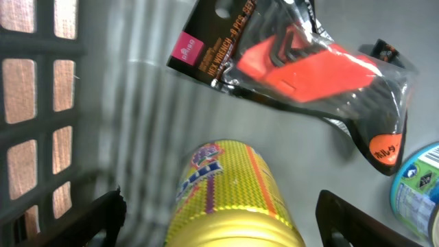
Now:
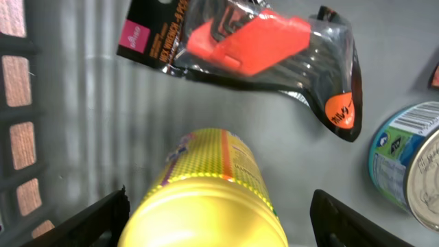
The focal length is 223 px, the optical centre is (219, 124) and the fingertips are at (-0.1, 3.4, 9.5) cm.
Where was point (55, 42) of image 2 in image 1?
[99, 43]
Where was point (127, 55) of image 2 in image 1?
[176, 67]
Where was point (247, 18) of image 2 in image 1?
[312, 49]
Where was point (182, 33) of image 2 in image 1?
[236, 50]
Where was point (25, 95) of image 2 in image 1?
[68, 99]
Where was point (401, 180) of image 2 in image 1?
[428, 214]
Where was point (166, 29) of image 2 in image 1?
[219, 44]
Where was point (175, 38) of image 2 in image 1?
[226, 53]
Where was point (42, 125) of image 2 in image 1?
[79, 127]
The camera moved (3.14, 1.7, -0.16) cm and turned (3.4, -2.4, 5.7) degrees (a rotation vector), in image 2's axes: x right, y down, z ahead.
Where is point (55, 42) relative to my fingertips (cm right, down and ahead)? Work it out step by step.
In image 1: (99, 43)
Lens distortion: small
Without the rotation = (99, 43) rotated by (-3.4, 2.4, -5.7) degrees = (106, 71)
Parallax in x = 106 - 55 = 51 px
Pixels from centre = 106 - 219 = -113 px
Depth = (focal length × move right - pixels from centre × move ahead) / parallax = (223 × 3.14 - (-113) × (-0.16)) / 51 = (700.22 - 18.08) / 51 = 682.14 / 51 = 13.4 cm
Right of the camera ≈ -10.0 cm
Down from the camera ≈ -5.0 cm
Offset = (right, down, depth) - fingertips = (-10.0, -5.0, 13.4) - (-0.1, 3.4, 9.5) = (-9.9, -8.4, 3.9) cm
Is that point where the fingertips would close? no
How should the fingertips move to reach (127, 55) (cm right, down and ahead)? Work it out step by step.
In image 1: (176, 67)
Lens distortion: small
Without the rotation = (176, 67) rotated by (-3.4, 2.4, -5.7) degrees = (181, 85)
Parallax in x = 181 - 127 = 54 px
Pixels from centre = 181 - 219 = -38 px
Depth = (focal length × move right - pixels from centre × move ahead) / parallax = (223 × 3.14 - (-38) × (-0.16)) / 54 = (700.22 - 6.08) / 54 = 694.14 / 54 = 12.9 cm
Right of the camera = (x - centre x) × depth / focal length = (127 - 219) × 12.9 / 223 = -5.3 cm
Down from the camera = (y - centre y) × depth / focal length = (55 - 124) × 12.9 / 223 = -4.0 cm
Offset = (right, down, depth) - fingertips = (-5.3, -4.0, 12.9) - (-0.1, 3.4, 9.5) = (-5.2, -7.4, 3.4) cm
Is that point where the fingertips would close? no
